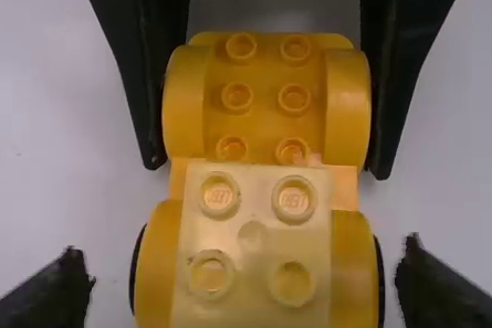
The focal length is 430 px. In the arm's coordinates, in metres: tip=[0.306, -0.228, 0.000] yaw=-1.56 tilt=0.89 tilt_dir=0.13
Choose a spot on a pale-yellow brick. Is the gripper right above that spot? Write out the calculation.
Pale-yellow brick: at (252, 321)
Going straight down, the gripper lands at: (236, 273)
Offset right in the image ≈ 0.004 m
Offset up in the image ≈ -0.010 m
Image right, in the arm's axes = (cos(yaw), sin(yaw)) = (cos(-1.56), sin(-1.56)) = (0.011, -1.000)
Image up, in the arm's axes = (-sin(yaw), cos(yaw)) = (1.000, 0.011)
Move = offset right · image right + offset up · image up = 0.004 · (0.011, -1.000) + (-0.010) · (1.000, 0.011) = (-0.010, -0.004) m
Goal = tip + move = (0.306, -0.228) + (-0.010, -0.004) = (0.296, -0.232) m
Distance to move = √((-0.010)² + (-0.004)²) = 0.011 m
Lined up (within 0.02 m)? 0.011 < 0.02, so yes
